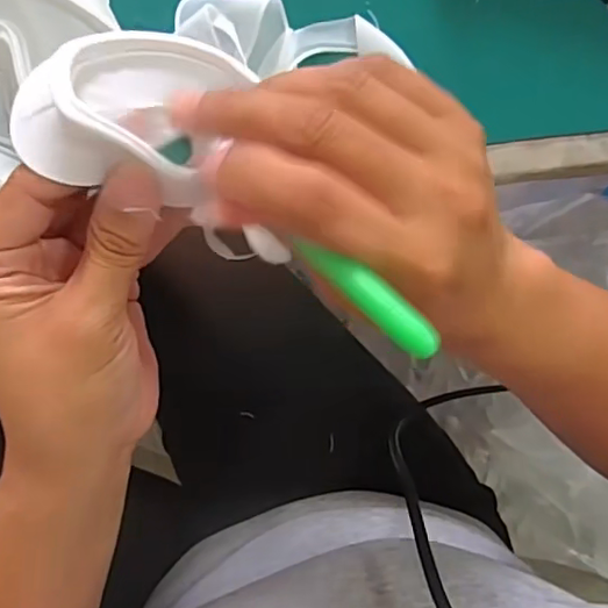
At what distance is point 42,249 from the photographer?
0.237m

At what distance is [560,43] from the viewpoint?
361mm

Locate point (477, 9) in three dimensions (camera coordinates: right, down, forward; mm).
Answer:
(94, -161, 356)

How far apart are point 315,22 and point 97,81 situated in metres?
0.169

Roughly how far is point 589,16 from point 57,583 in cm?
38.8

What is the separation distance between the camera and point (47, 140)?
20.6 cm

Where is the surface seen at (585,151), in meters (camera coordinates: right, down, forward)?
(0.155, -0.085, 0.364)

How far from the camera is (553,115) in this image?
1.195 feet

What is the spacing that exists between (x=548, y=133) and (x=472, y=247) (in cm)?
20.4

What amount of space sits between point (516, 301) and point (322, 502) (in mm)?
252

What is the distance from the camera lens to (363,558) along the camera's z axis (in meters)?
0.300

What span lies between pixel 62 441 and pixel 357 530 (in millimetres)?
225

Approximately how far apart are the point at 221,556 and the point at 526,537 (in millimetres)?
498

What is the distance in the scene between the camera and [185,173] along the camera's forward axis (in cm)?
20.9

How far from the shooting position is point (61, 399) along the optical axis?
8.74 inches

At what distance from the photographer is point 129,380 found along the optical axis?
232 millimetres

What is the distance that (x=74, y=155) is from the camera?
0.681ft

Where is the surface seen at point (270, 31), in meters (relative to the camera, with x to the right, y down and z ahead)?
(-0.018, -0.139, 0.333)
